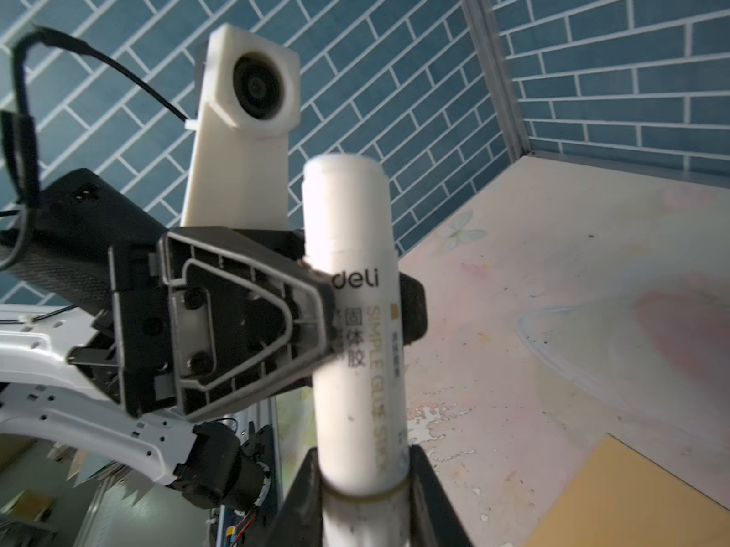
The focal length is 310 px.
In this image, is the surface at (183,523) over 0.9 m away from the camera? no
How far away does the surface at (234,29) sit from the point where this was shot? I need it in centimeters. about 12.1 cm
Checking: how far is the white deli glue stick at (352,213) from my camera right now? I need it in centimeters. about 7.7 cm
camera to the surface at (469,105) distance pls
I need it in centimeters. about 67.0 cm
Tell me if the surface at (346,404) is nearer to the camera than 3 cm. no
